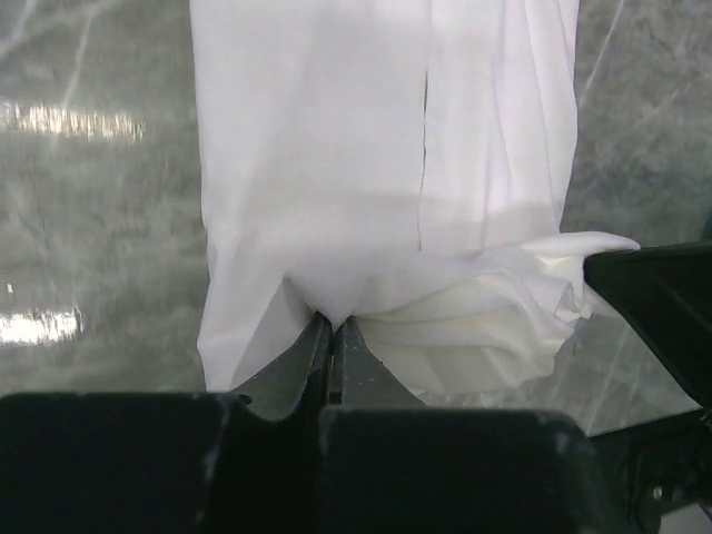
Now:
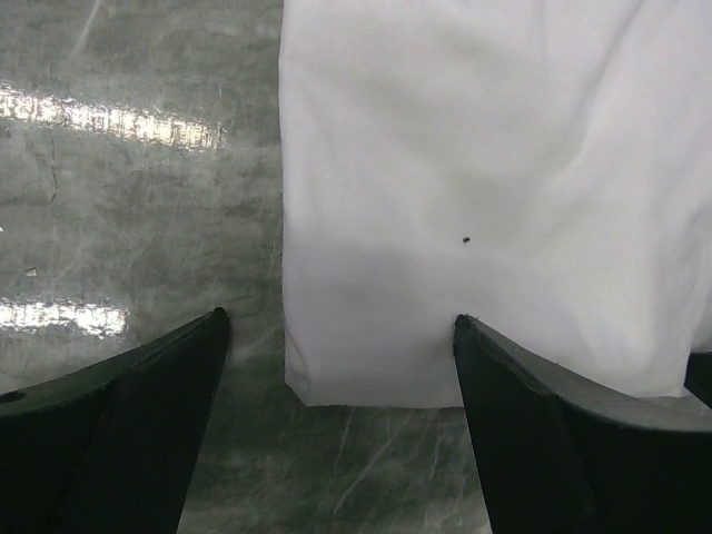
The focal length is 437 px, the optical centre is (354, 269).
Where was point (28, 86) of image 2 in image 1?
[18, 179]
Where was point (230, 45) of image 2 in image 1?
[171, 128]
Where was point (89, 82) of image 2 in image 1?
[65, 170]
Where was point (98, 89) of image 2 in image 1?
[73, 174]
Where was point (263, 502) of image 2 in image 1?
hidden
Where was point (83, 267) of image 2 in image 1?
[78, 308]
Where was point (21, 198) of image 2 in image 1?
[23, 263]
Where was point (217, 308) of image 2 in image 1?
moved
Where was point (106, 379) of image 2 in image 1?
on the gripper
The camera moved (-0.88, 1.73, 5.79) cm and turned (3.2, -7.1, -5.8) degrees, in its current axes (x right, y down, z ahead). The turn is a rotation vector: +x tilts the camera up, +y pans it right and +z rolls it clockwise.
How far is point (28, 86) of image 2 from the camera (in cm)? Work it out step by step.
Same point in image 1: (18, 179)
Lens distortion: small
Corrected for the turn = (18, 179) rotated by (-3.2, 7.1, 5.8) degrees = (108, 182)
Parallax in y = 182 - 86 = 96 px
Pixels from centre = 182 - 269 = -87 px
Depth = (focal length * move down - pixels from centre * move ahead) / parallax = (437 * 1.73 - (-87) * 5.79) / 96 = (756.01 - (-503.73)) / 96 = 1259.74 / 96 = 13.1 cm
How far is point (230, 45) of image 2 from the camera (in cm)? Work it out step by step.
Same point in image 1: (171, 128)
Lens distortion: small
Corrected for the turn = (171, 128) rotated by (-3.2, 7.1, 5.8) degrees = (247, 146)
Parallax in y = 146 - 45 = 101 px
Pixels from centre = 146 - 269 = -123 px
Depth = (focal length * move down - pixels from centre * move ahead) / parallax = (437 * 1.73 - (-123) * 5.79) / 101 = (756.01 - (-712.17)) / 101 = 1468.18 / 101 = 14.5 cm
